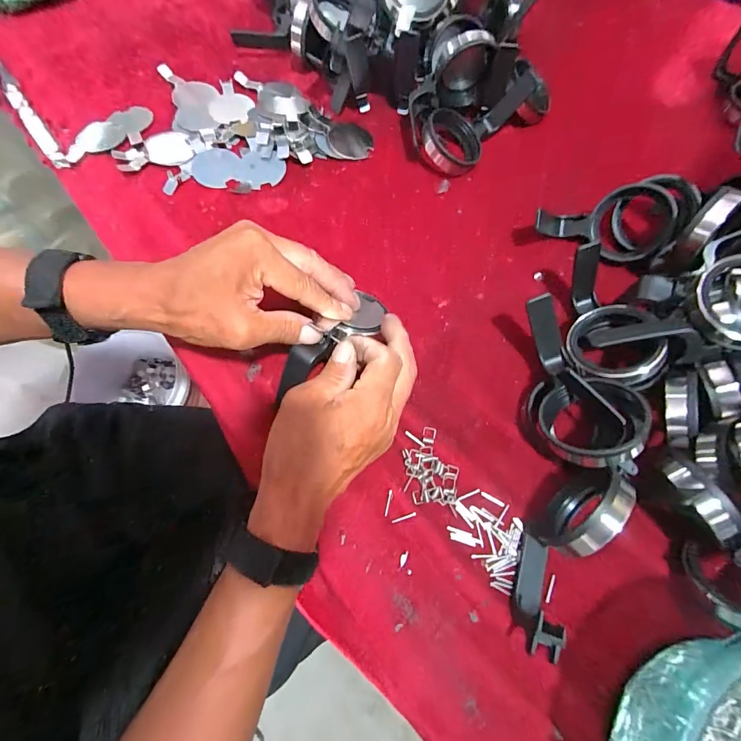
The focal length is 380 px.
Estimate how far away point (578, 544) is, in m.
0.253
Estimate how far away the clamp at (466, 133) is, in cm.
44.6
